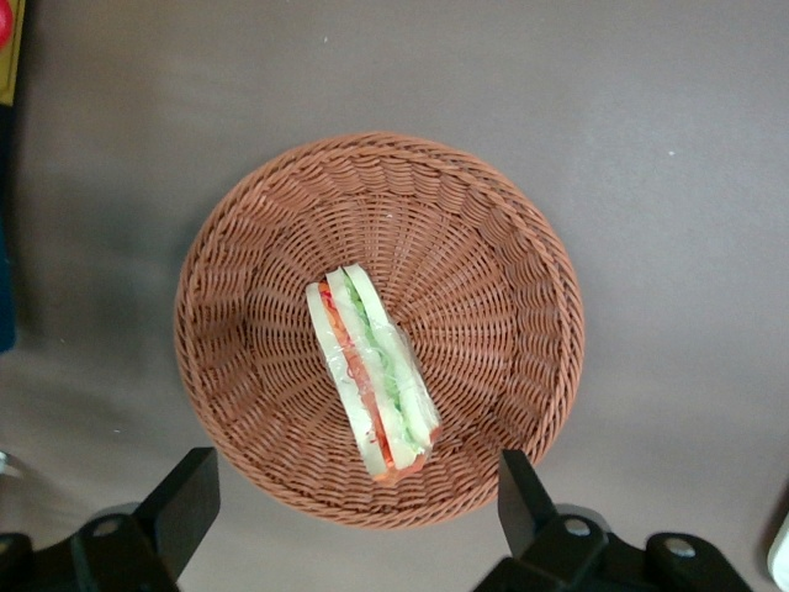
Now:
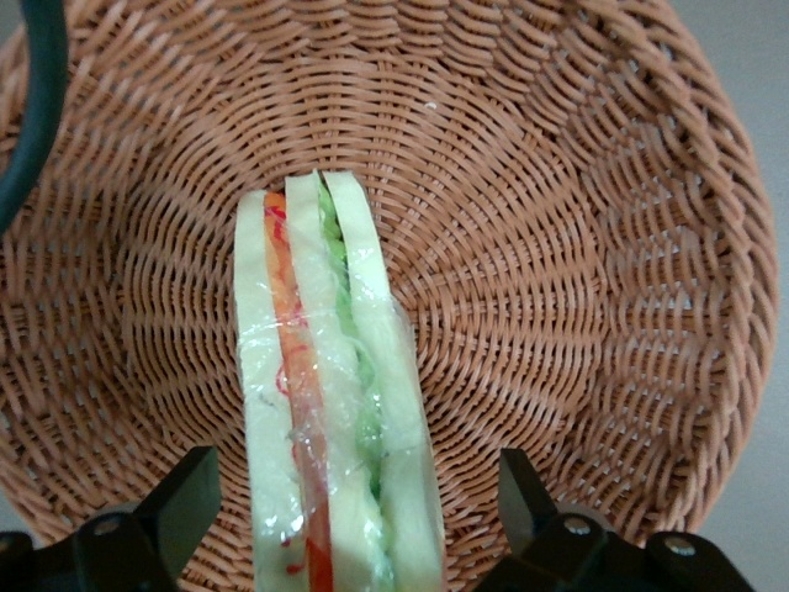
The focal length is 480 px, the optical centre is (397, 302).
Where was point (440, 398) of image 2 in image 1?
[433, 365]
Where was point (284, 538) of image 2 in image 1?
[366, 431]
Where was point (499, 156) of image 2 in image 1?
[432, 233]
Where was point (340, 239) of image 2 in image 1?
[360, 300]
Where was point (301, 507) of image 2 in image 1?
[370, 418]
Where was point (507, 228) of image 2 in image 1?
[445, 269]
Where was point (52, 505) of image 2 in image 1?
[250, 462]
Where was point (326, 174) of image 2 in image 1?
[345, 268]
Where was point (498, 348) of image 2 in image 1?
[457, 332]
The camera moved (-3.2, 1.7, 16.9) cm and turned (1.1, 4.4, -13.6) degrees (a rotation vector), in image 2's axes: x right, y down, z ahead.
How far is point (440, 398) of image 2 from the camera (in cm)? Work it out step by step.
In image 1: (433, 365)
Lens distortion: small
With the camera's turn undone = (433, 365) rotated by (-1.1, -4.4, 13.6) degrees = (380, 377)
Parallax in x = 380 − 440 = -60 px
Pixels from centre = 380 − 397 = -17 px
Depth = (focal length × move right − pixels from centre × move ahead) ÷ parallax = (480 × (-3.2) − (-17) × 16.9) ÷ (-60) = (-1536 − (-287.3)) ÷ (-60) = -1248.7 ÷ (-60) = 20.8 cm
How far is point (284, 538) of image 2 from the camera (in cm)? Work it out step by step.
In image 1: (366, 431)
Lens distortion: small
With the camera's turn undone = (366, 431) rotated by (-1.1, -4.4, 13.6) degrees = (298, 427)
Parallax in y = 427 − 538 = -111 px
Pixels from centre = 427 − 302 = 125 px
Depth = (focal length × move down − pixels from centre × move ahead) ÷ parallax = (480 × 1.7 − 125 × 16.9) ÷ (-111) = (816 − 2112.5) ÷ (-111) = -1296.5 ÷ (-111) = 11.7 cm
